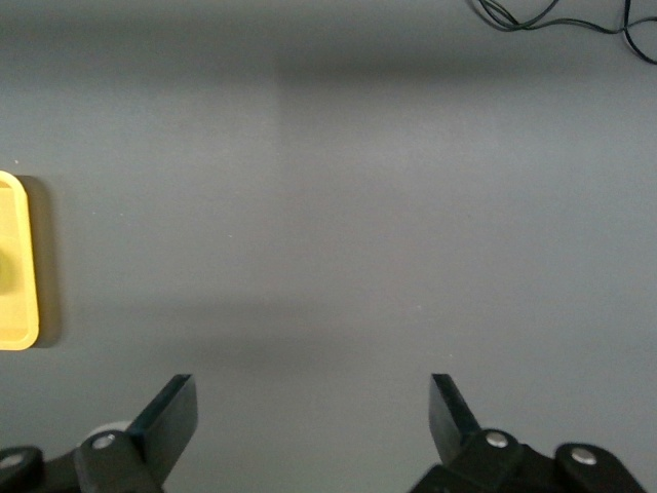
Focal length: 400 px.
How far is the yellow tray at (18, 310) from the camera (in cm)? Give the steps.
True size ≈ 25.0 cm
Edges: (19, 183), (19, 349)
Size in the image = 349 - 183 = 166 px
Depth = focal length × true size / size in the image = 400 × 25.0 / 166 = 60.2 cm
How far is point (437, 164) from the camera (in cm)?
54.7
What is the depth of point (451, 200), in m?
0.55
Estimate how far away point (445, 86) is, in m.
0.53
